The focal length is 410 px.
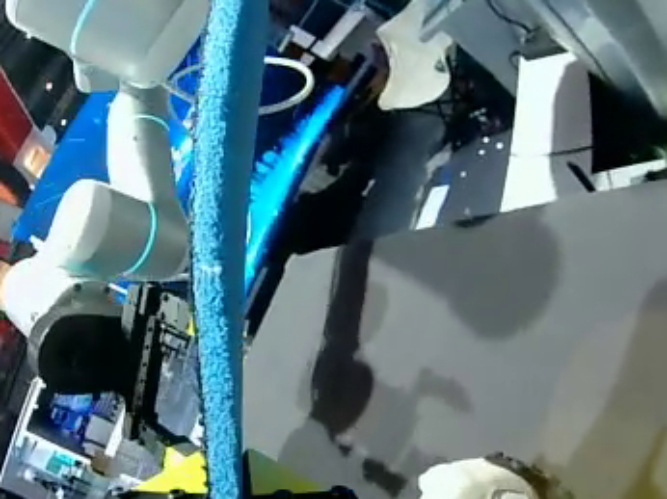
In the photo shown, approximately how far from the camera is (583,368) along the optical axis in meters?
0.269

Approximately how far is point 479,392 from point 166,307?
0.286m

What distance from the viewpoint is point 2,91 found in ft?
12.547

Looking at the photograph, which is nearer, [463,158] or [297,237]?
[463,158]

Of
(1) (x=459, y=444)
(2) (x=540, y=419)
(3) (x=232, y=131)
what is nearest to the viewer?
(3) (x=232, y=131)

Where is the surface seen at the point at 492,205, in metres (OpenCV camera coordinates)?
(0.687, -0.202, 1.658)

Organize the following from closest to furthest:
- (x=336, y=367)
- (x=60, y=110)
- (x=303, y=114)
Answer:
(x=336, y=367)
(x=303, y=114)
(x=60, y=110)

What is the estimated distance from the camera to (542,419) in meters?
0.277

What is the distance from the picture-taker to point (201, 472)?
0.086m

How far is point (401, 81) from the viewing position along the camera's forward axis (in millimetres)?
1978

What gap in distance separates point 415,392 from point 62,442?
18.959 ft

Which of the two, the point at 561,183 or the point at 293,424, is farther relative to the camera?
the point at 561,183

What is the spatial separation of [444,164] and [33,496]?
6.110m

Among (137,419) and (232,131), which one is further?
(137,419)

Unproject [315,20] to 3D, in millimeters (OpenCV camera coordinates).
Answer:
(-84, -2768, 4378)

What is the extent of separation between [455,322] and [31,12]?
51.4 centimetres

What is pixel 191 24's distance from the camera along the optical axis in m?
0.306

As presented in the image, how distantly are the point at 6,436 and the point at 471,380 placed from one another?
6258 millimetres

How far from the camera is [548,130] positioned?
0.739 metres

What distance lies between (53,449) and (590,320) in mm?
6054

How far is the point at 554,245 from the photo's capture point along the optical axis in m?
0.356

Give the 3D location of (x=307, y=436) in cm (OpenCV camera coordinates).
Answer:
(-3.1, 27.0, 55.0)

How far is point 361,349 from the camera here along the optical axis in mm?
561
